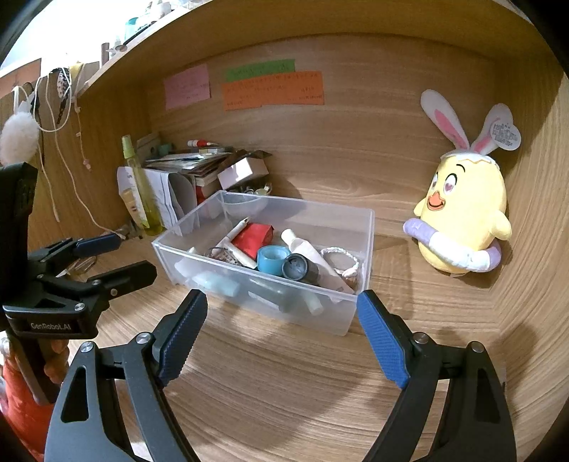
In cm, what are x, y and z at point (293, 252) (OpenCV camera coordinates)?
(1.9, 2.4, 32.0)

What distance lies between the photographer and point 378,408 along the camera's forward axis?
0.140 meters

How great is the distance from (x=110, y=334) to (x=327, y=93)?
0.504 metres

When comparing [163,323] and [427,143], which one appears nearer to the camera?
[163,323]

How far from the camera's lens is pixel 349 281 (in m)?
0.265

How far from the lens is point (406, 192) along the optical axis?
0.349 metres

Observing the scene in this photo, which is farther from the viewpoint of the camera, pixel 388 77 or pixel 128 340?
pixel 388 77

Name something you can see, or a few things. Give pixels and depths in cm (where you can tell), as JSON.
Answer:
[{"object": "dark capped bottle", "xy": [299, 268], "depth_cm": 19.3}, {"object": "clear plastic bin", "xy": [368, 245]}, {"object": "blue tape roll", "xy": [272, 259], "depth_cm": 23.7}, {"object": "red packet", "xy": [254, 236], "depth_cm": 33.3}, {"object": "white tube", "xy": [308, 250]}]

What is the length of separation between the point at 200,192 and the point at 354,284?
12.41 inches

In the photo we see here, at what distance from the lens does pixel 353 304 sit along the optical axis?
173mm

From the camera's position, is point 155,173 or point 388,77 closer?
point 388,77

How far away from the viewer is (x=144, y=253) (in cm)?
36.7

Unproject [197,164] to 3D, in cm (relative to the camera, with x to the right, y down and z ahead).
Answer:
(-14.1, -12.3, 34.2)

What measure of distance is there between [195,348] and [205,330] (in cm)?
2.7

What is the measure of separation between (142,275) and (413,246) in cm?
37.5

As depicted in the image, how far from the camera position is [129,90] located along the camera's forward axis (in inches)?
14.65

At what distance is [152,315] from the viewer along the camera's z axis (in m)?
0.248

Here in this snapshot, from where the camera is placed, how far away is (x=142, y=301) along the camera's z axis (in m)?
0.269
